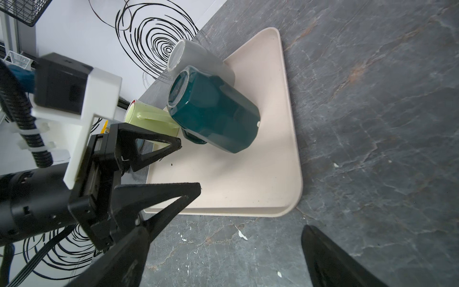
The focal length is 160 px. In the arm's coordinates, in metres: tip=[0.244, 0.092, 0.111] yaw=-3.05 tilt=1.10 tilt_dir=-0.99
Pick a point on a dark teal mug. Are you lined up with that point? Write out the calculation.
Dark teal mug: at (217, 117)
Spot straight below the gripper: (295, 230)
Error right in the picture ≈ -0.042 m
Error up in the picture ≈ 0.112 m
Picture right, in the arm's axes = (cos(yaw), sin(yaw)) = (cos(-3.05), sin(-3.05)) = (-0.996, -0.091)
Picture up, in the arm's axes = (-sin(yaw), cos(yaw)) = (0.091, -0.996)
Move = error right × picture right + error up × picture up = -0.042 × (-0.996, -0.091) + 0.112 × (0.091, -0.996) = (0.052, -0.108) m
New position = tip + move = (0.244, 0.092) + (0.052, -0.108) = (0.296, -0.016) m
Length of the move = √(0.052² + (-0.108)²) = 0.120 m
Lined up (within 0.02 m)? 0.120 ≥ 0.02, so no
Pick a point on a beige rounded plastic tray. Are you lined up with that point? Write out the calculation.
Beige rounded plastic tray: at (251, 181)
Spot straight below the gripper: (295, 230)
Error right in the picture ≈ -0.048 m
Error up in the picture ≈ 0.054 m
Picture right, in the arm's axes = (cos(yaw), sin(yaw)) = (cos(-3.05), sin(-3.05)) = (-0.996, -0.091)
Picture up, in the arm's axes = (-sin(yaw), cos(yaw)) = (0.091, -0.996)
Move = error right × picture right + error up × picture up = -0.048 × (-0.996, -0.091) + 0.054 × (0.091, -0.996) = (0.053, -0.049) m
New position = tip + move = (0.244, 0.092) + (0.053, -0.049) = (0.297, 0.043) m
Length of the move = √(0.053² + (-0.049)²) = 0.072 m
Lined up (within 0.02 m)? 0.072 ≥ 0.02, so no
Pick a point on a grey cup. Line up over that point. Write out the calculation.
Grey cup: at (188, 54)
Spot straight below the gripper: (295, 230)
Error right in the picture ≈ -0.080 m
Error up in the picture ≈ 0.221 m
Picture right, in the arm's axes = (cos(yaw), sin(yaw)) = (cos(-3.05), sin(-3.05)) = (-0.996, -0.091)
Picture up, in the arm's axes = (-sin(yaw), cos(yaw)) = (0.091, -0.996)
Move = error right × picture right + error up × picture up = -0.080 × (-0.996, -0.091) + 0.221 × (0.091, -0.996) = (0.100, -0.213) m
New position = tip + move = (0.244, 0.092) + (0.100, -0.213) = (0.344, -0.121) m
Length of the move = √(0.100² + (-0.213)²) = 0.235 m
Lined up before the move (within 0.02 m)? 0.235 ≥ 0.02, so no
